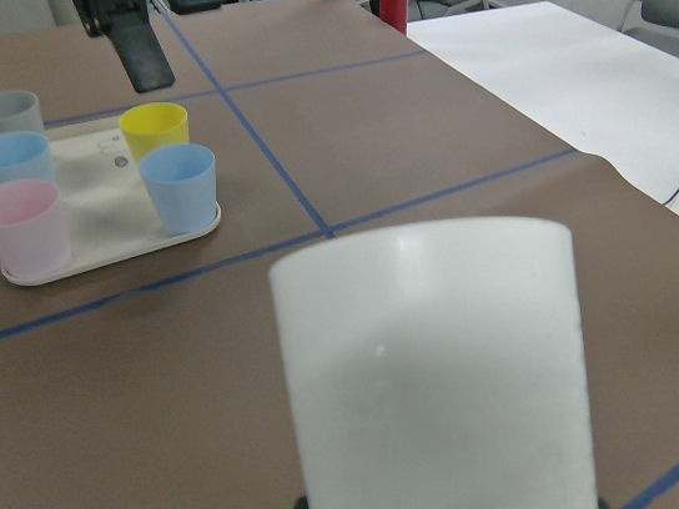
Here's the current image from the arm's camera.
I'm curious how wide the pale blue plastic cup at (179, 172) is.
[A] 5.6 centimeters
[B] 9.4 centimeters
A
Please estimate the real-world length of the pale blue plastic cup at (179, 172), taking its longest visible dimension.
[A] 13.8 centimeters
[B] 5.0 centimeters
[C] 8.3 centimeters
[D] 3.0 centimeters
C
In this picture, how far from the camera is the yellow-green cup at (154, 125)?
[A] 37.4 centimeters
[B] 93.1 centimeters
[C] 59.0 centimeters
C
